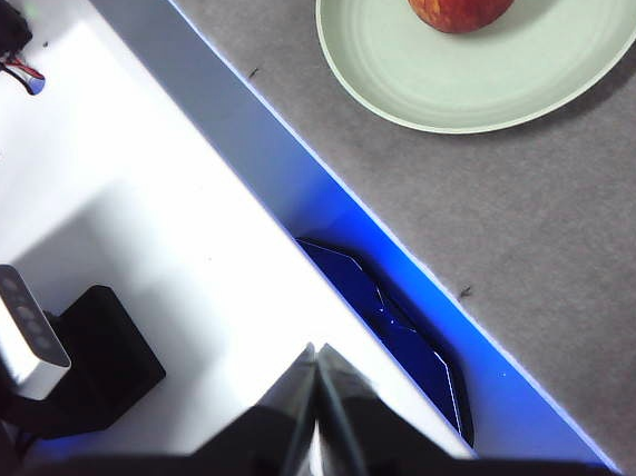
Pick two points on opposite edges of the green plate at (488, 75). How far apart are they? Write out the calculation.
True span ≈ 16.8 cm
Edge pixels: (329, 65), (614, 65)
Apparent span = 614 − 329 = 285 px
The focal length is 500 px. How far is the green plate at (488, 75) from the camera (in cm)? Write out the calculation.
Distance = focal length × true span / apparent span = 500 × 16.8 / 285 = 29.5 cm
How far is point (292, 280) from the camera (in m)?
0.337
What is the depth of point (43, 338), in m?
0.292
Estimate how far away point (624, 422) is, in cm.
26.7
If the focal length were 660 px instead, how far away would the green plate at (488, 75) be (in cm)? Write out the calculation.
Distance = focal length × true span / apparent span = 660 × 16.8 / 285 = 38.9 cm
